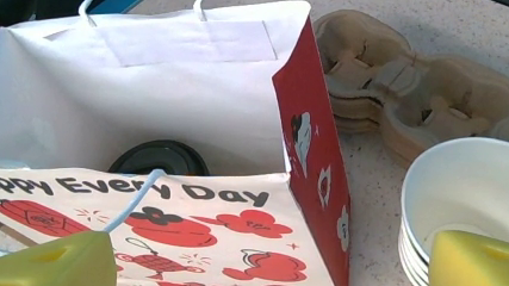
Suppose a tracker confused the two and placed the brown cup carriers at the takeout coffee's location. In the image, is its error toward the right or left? left
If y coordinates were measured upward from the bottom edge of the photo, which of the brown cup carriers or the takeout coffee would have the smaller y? the takeout coffee
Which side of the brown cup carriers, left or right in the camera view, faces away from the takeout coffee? right
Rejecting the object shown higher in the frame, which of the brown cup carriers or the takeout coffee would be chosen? the takeout coffee
